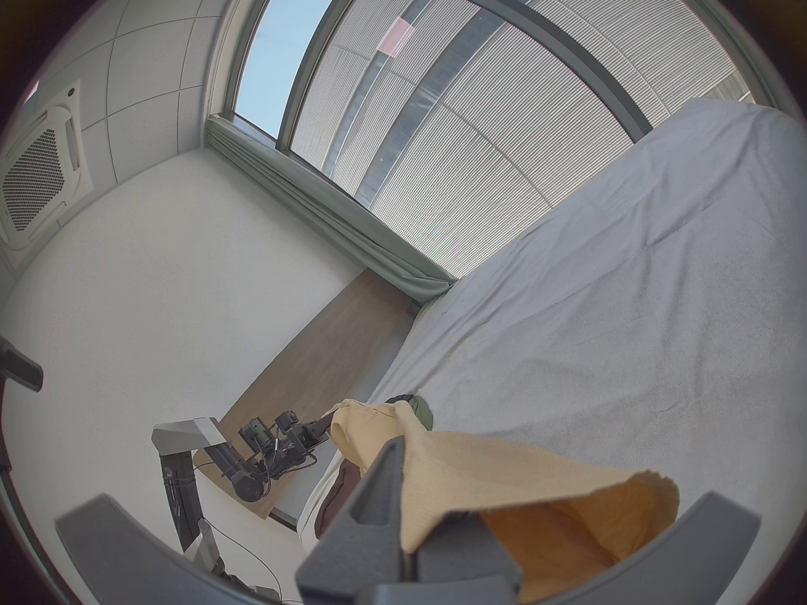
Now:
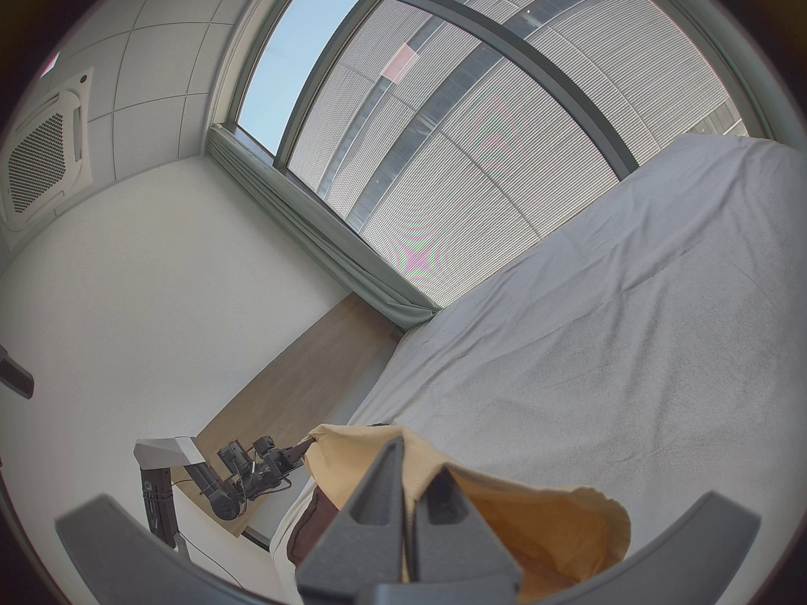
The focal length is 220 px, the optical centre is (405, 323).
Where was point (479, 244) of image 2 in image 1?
[494, 211]
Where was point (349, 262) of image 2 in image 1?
[361, 237]
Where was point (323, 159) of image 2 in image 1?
[324, 140]
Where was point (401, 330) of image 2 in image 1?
[417, 304]
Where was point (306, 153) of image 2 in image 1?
[307, 135]
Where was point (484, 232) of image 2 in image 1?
[499, 199]
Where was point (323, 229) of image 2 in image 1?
[332, 207]
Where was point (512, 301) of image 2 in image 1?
[533, 264]
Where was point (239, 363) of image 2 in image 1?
[258, 346]
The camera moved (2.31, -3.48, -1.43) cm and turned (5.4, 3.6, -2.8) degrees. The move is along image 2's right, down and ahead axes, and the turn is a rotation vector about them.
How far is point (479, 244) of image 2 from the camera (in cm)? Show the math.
Match in image 1: (494, 211)
Lens distortion: too large to triangulate
Estimated depth: about 114.6 cm
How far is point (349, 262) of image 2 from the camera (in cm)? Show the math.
Match in image 1: (361, 237)
Lens distortion: small
Corrected for the turn = (361, 237) rotated by (-5.4, -3.6, 2.8) degrees = (352, 257)
Disparity in y = 257 - 262 = -5 px, too small to triangulate
Estimated depth: about 135.4 cm
